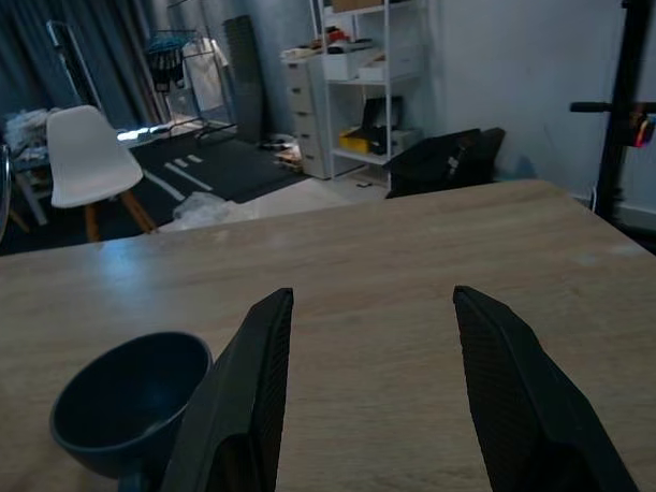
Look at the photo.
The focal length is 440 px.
### Find the distance between the point at 249,359 and the camera. I need it in cm. Tell me briefly.
7.6 centimeters from the camera.

### Tell me how far into the scene the point at 350,245 sits, measured from the camera. I need it in cm. Tell me briefly.
Its depth is about 50.0 centimeters.

### Any idea how far the point at 244,285 is from the point at 500,477? I need it in cm. Tell me briefly.
Roughly 40.1 centimeters.

### So how far away from us is the point at 244,285 in this picture? I need it in cm. Tell me briefly.
It's roughly 46.2 centimeters from the lens.

### Range to the point at 199,320? I need it in cm. Tell me briefly.
That's 41.7 centimeters.

### At what distance from the camera does the point at 285,301 appear? I need it in cm. Tell me briefly.
Roughly 9.9 centimeters.

### Between the point at 402,429 and the point at 500,477, which is further from where the shot was taken? Tell me briefly.
My answer is the point at 402,429.

